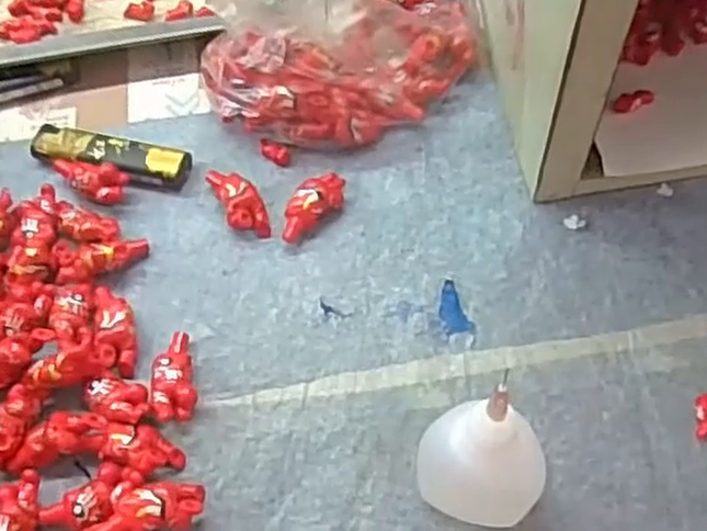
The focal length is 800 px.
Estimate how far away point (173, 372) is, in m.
0.331
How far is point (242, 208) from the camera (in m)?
0.373
